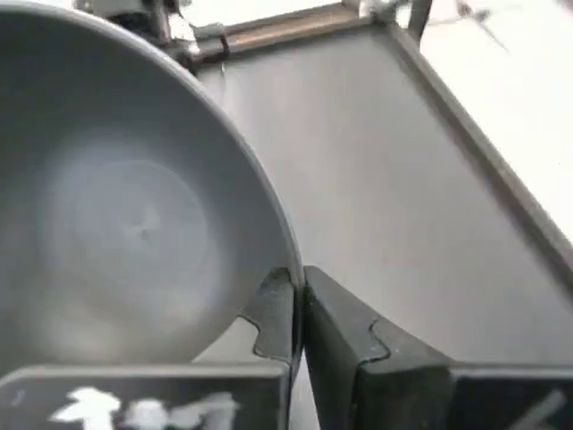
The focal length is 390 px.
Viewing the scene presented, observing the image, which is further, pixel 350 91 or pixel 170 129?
pixel 350 91

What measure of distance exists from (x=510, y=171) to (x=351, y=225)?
0.202 meters

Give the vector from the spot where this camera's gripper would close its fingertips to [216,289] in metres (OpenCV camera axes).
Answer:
(-0.030, 0.009, 0.037)

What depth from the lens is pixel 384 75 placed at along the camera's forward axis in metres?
0.605

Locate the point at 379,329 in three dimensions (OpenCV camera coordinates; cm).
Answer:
(1.6, 2.0, 6.9)

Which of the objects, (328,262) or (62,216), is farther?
(328,262)

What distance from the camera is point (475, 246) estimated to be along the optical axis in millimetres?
443

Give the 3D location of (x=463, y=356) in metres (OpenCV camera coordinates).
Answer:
(0.171, 0.137, 0.382)

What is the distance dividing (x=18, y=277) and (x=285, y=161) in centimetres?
40.5

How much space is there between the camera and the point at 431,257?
439mm

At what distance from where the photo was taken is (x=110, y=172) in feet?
0.465

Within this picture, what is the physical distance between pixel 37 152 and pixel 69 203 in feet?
0.072

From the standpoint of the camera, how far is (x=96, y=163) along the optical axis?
0.140 meters

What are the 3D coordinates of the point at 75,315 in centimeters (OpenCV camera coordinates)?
(-8.5, 4.1, 14.8)

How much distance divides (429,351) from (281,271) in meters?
0.045

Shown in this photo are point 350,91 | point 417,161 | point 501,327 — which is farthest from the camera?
point 350,91

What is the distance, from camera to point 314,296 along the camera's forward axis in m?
0.084

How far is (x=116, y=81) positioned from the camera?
0.117m

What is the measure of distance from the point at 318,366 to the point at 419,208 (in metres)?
0.422

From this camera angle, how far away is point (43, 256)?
145mm

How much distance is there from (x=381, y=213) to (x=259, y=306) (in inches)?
16.26

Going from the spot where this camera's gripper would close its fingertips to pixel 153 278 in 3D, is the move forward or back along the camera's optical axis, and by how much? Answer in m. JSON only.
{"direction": "forward", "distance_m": 0.042}

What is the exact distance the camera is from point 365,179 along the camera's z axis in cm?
50.0

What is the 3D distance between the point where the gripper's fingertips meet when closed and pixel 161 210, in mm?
66

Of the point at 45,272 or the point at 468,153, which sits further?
the point at 468,153

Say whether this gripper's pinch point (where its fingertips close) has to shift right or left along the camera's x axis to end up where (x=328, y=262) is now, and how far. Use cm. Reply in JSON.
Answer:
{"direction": "right", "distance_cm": 4.4}

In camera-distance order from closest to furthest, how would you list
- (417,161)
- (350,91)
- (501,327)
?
(501,327) → (417,161) → (350,91)
